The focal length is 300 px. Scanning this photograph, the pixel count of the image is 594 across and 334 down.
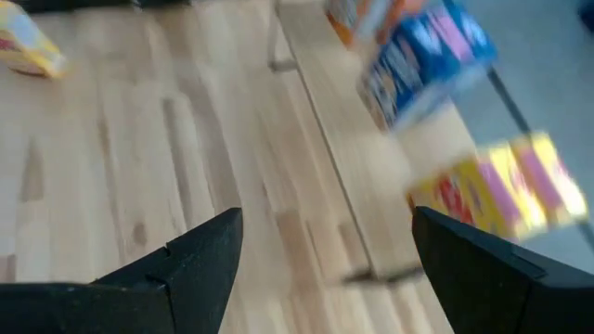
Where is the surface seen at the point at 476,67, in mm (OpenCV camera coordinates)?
(174, -100, 298)

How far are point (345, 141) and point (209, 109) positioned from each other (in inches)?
10.77

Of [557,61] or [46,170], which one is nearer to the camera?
[46,170]

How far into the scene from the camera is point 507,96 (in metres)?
1.796

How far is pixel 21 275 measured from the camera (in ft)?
1.306

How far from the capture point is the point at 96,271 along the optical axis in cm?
41.2

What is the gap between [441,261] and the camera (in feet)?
0.285

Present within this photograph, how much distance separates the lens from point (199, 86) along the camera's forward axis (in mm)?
538

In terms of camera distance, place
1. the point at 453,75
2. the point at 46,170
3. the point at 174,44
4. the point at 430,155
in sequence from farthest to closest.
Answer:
the point at 174,44, the point at 46,170, the point at 430,155, the point at 453,75

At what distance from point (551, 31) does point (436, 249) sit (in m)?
2.784

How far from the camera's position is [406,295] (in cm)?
46.3

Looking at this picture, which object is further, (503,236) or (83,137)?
(83,137)

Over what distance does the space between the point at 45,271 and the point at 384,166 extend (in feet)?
1.553

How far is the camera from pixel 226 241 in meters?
0.088

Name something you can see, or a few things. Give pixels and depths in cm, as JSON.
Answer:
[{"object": "yellow boxes", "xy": [502, 194], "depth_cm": 23.5}]

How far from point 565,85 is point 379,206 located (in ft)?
7.531

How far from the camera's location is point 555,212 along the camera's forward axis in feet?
0.778

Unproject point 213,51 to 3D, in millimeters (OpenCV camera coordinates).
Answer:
(-169, -221, 570)
